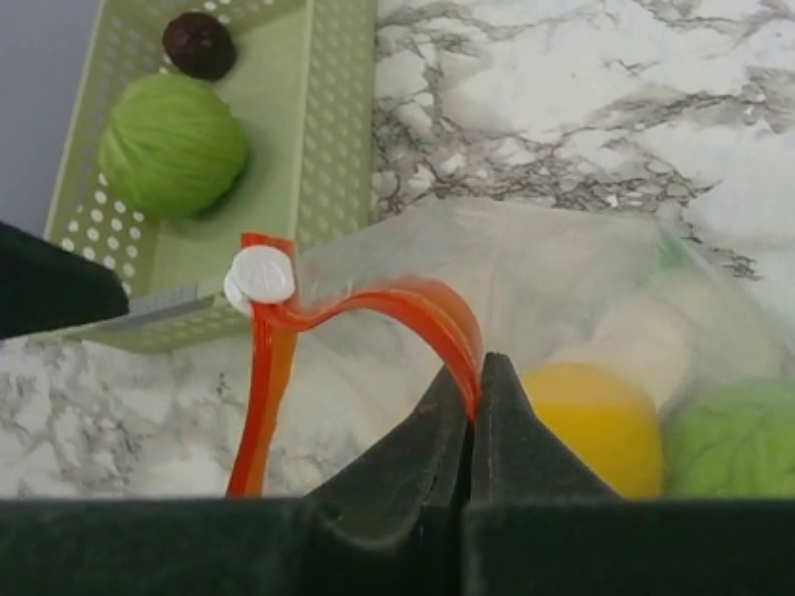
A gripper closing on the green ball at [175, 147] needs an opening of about 9.2 centimeters.
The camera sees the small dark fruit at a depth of 56.9 centimeters.
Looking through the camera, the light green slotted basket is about 58.1 centimeters away.
